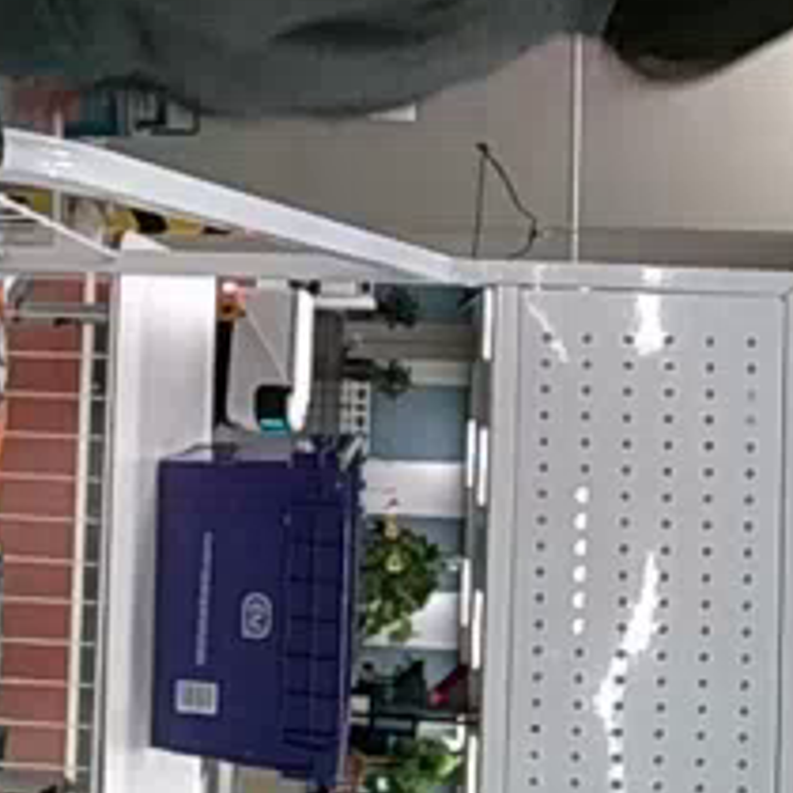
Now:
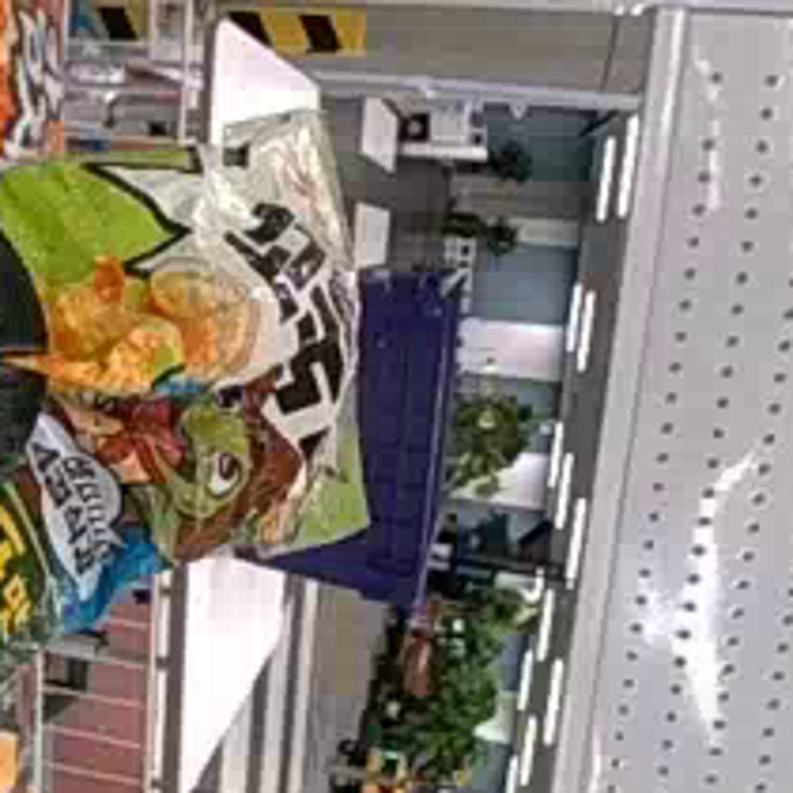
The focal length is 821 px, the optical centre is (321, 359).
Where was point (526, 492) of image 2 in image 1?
[440, 633]
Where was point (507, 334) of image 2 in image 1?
[408, 473]
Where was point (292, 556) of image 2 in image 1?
[206, 744]
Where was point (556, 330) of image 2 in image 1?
[455, 466]
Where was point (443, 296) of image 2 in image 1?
[343, 470]
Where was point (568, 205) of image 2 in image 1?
[456, 347]
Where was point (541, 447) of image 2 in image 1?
[451, 585]
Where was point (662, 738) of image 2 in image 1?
out of view
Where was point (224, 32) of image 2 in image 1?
[129, 240]
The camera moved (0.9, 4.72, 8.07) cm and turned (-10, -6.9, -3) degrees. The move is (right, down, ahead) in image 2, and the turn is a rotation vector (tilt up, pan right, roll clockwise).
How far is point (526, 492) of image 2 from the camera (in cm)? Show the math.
Same point in image 1: (440, 633)
Lens distortion: small
Without the rotation = (440, 633) rotated by (10, 6.9, 3) degrees = (525, 494)
Parallax in y = 494 - 492 = 2 px, too small to triangulate
Depth by eye ≈ 842.1 cm
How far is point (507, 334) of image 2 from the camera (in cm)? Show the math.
Same point in image 1: (408, 473)
Lens distortion: small
Without the rotation = (408, 473) rotated by (10, 6.9, 3) degrees = (506, 337)
Parallax in y = 337 - 334 = 3 px, too small to triangulate
Depth by eye ≈ 950.0 cm
